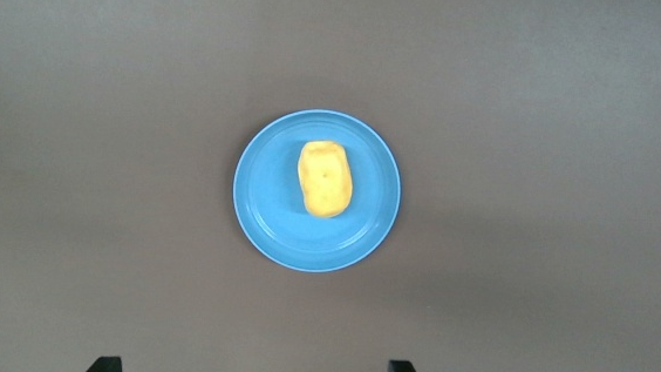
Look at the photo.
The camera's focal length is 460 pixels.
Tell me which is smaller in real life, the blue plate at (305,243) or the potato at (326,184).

The potato

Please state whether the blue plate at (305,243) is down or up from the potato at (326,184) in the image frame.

Down

